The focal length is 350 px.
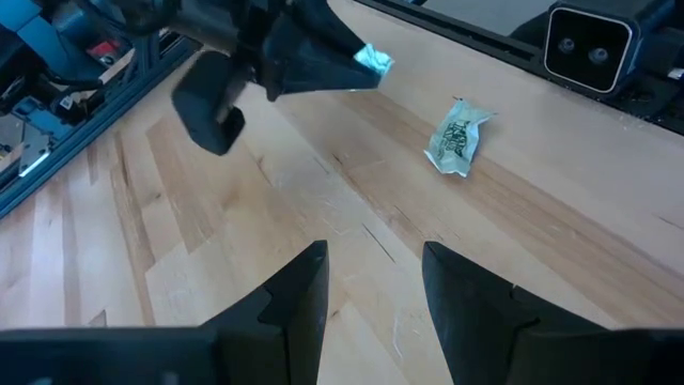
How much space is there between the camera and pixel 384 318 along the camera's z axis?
0.625 feet

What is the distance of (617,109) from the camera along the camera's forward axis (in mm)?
193

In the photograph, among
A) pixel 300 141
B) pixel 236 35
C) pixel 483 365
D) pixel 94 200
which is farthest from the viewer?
pixel 94 200

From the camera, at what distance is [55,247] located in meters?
0.37

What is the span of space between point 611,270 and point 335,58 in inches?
7.58

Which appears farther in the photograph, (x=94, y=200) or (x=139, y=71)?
(x=139, y=71)

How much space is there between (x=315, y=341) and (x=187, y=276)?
0.22m

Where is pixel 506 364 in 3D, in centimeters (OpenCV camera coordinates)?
(2.9, 3.0, 6.1)

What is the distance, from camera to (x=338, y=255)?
0.22 meters

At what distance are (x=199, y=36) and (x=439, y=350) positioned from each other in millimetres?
237

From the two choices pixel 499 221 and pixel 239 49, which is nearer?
pixel 499 221

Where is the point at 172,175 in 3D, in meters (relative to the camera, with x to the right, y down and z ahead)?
(-0.172, -0.020, 0.343)

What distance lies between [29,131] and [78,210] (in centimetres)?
19.7

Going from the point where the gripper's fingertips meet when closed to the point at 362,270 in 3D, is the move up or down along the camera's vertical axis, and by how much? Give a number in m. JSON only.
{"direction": "down", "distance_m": 0.026}

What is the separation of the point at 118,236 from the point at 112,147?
15.4 centimetres

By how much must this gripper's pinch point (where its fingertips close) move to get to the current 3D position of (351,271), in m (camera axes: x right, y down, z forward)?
(-0.006, 0.027, 0.103)

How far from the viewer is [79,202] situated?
391 millimetres

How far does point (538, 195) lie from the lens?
0.618ft

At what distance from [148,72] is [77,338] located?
511 millimetres

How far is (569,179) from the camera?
186 millimetres

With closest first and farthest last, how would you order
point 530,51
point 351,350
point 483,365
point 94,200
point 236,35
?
point 483,365, point 351,350, point 236,35, point 530,51, point 94,200

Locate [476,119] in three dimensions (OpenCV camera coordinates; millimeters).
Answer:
(84, -49, 220)

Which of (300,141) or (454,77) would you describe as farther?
(300,141)

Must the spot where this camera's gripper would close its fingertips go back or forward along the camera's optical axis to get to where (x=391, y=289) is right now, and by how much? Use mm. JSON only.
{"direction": "forward", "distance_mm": 87}

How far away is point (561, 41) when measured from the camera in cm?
18.9

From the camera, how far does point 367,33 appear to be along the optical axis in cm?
32.5

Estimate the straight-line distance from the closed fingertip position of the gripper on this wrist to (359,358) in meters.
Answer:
0.10
